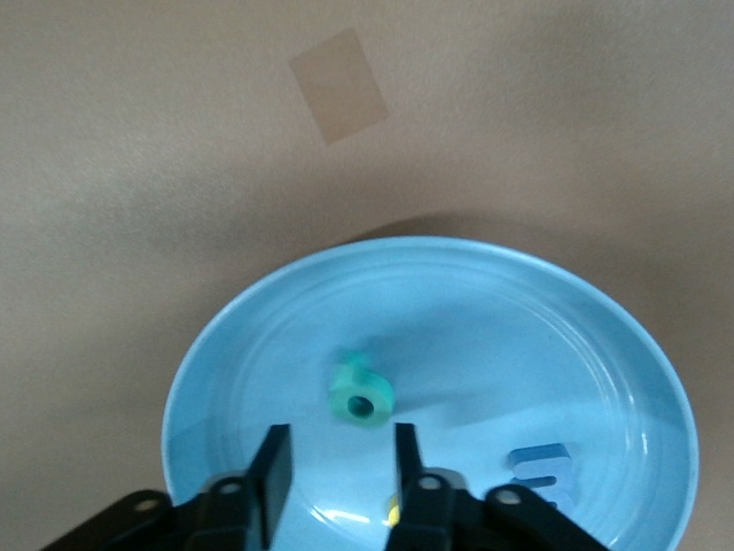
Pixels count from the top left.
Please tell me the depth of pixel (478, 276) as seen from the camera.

about 6 in

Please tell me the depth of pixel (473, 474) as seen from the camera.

about 7 in

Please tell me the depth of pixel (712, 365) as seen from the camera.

about 7 in

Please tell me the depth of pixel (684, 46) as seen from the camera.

about 5 in

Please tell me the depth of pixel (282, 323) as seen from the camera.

about 7 in

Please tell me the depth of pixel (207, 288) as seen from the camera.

about 7 in

